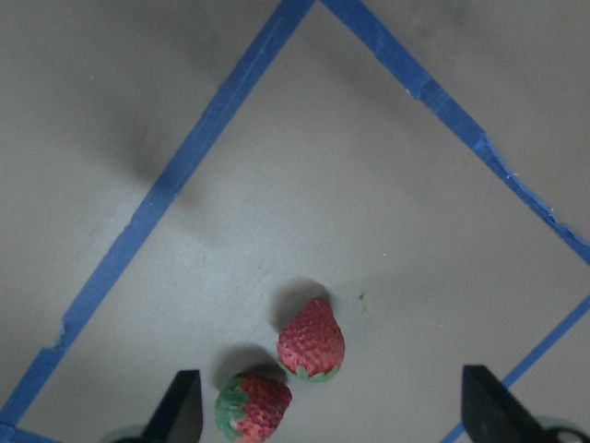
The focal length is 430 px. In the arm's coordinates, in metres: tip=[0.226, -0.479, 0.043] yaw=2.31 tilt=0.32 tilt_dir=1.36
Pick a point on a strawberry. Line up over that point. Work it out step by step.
Strawberry: pixel (310, 346)
Spot straight below the gripper: (307, 319)
Gap right in the picture ≈ -0.001 m
Gap up in the picture ≈ -0.009 m
Picture right, in the arm's axes = (cos(yaw), sin(yaw)) = (cos(2.31), sin(2.31)) = (-0.674, 0.739)
Picture up, in the arm's axes = (-sin(yaw), cos(yaw)) = (-0.739, -0.674)
Move = gap right × picture right + gap up × picture up = -0.001 × (-0.674, 0.739) + (-0.009) × (-0.739, -0.674) = (0.007, 0.005) m
Goal = tip + move = (0.226, -0.479) + (0.007, 0.005) = (0.233, -0.474) m
Distance to move = √(0.007² + 0.005²) = 0.009 m
Lined up before moving (within 0.02 m)? 0.009 < 0.02, so yes
